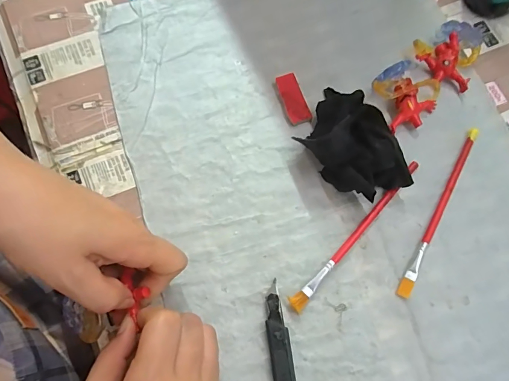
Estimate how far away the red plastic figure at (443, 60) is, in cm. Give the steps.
Opposite edges: (459, 21), (459, 92)
Real size across the view ≈ 6.1 cm
Size in the image = 92 − 21 = 71 px
Focal length ≈ 360 px
Depth = focal length × real size / size in the image = 360 × 6.1 / 71 = 30.9 cm
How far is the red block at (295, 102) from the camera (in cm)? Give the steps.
Opposite edges: (282, 74), (302, 123)
Real size across the view ≈ 4.3 cm
Size in the image = √((302 − 282)² + (123 − 74)²) = 53 px
Depth = focal length × real size / size in the image = 360 × 4.3 / 53 = 29.2 cm
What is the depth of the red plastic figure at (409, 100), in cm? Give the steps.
Opposite edges: (392, 64), (420, 126)
Real size across the view ≈ 5.5 cm
Size in the image = √((420 − 392)² + (126 − 64)²) = 68 px
Depth = focal length × real size / size in the image = 360 × 5.5 / 68 = 29.1 cm
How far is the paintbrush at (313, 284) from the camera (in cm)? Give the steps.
Opposite edges: (412, 161), (293, 309)
Real size across the view ≈ 14.4 cm
Size in the image = √((412 − 293)² + (309 − 161)²) = 190 px
Depth = focal length × real size / size in the image = 360 × 14.4 / 190 = 27.3 cm
